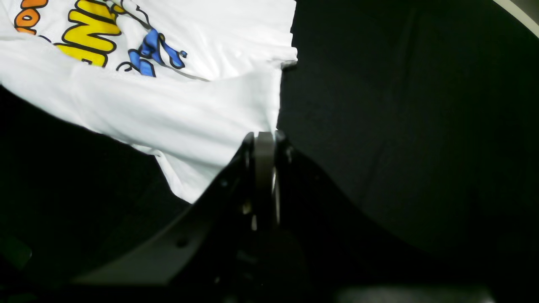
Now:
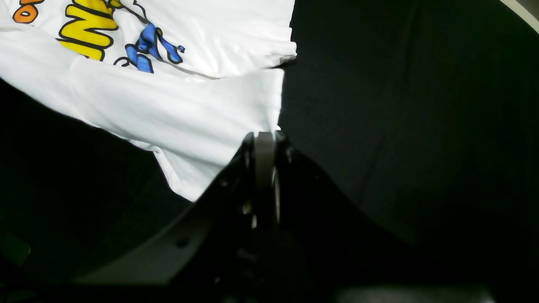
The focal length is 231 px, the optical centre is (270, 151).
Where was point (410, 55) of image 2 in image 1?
[410, 60]
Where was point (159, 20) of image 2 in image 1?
[162, 26]
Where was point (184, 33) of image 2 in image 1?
[186, 39]
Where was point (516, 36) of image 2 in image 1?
[516, 41]
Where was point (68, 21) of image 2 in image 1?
[71, 26]
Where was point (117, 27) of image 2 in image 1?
[120, 32]
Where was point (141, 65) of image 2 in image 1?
[143, 69]
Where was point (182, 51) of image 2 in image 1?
[184, 56]
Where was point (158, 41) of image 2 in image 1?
[161, 46]
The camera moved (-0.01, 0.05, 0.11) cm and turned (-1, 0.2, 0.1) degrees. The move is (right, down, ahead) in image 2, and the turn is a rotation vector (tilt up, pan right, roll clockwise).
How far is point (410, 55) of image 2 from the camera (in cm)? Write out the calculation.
Same point in image 1: (410, 60)
Lens distortion: small
Without the rotation = (410, 60) rotated by (1, -0.2, -0.1) degrees = (410, 55)
Disparity in x = 410 - 410 = 0 px, too small to triangulate
Depth: about 38.0 cm
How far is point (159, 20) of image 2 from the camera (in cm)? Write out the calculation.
Same point in image 1: (162, 26)
Lens distortion: small
Without the rotation = (162, 26) rotated by (1, -0.2, -0.1) degrees = (160, 21)
Disparity in x = 160 - 159 = 1 px, too small to triangulate
Depth: about 28.1 cm
